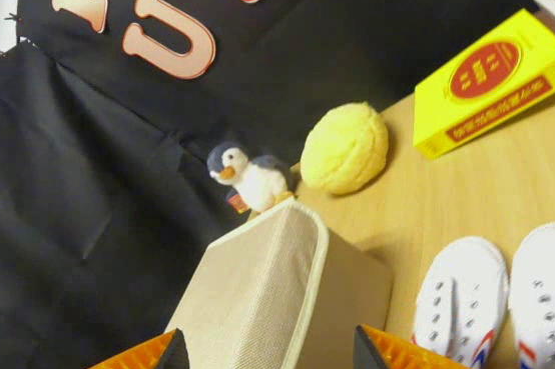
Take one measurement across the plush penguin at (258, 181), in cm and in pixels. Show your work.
Actual size: about 19.0 cm
Edge pixels: (208, 157), (290, 196)
Size in the image = sqrt((290 - 208)^2 + (196 - 157)^2) = 91 px
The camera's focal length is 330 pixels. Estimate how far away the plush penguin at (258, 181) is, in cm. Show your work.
Depth = focal length * actual size / size in the image = 330 * 19.0 / 91 = 68.9 cm
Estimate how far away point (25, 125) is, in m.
1.06
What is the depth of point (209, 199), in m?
1.24
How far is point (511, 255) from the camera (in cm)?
22.3
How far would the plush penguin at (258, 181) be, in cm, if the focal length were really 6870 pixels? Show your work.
Depth = focal length * actual size / size in the image = 6870 * 19.0 / 91 = 1434.4 cm
